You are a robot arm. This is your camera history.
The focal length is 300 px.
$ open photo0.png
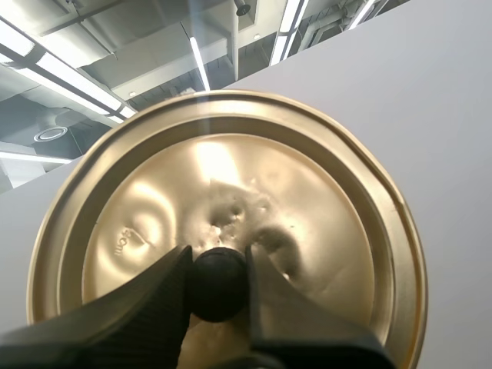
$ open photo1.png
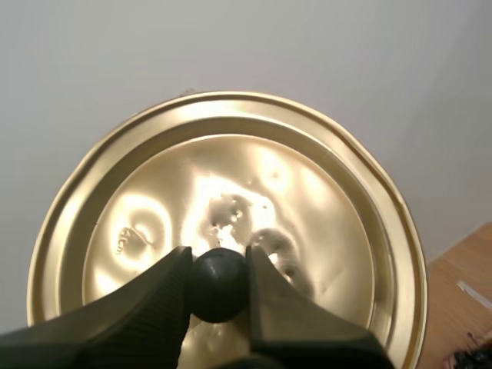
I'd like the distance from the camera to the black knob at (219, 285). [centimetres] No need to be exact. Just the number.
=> 11
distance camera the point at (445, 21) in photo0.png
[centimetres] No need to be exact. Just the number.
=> 30
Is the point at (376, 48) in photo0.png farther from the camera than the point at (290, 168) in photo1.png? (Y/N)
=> Y
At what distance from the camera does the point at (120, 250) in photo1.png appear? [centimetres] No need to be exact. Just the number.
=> 14
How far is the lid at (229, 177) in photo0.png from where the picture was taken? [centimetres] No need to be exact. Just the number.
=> 14
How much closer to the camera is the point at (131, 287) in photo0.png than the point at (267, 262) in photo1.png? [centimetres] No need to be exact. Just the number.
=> 2
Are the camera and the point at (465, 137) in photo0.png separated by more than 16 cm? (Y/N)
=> Y
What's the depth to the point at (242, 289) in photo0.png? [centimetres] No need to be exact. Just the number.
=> 11
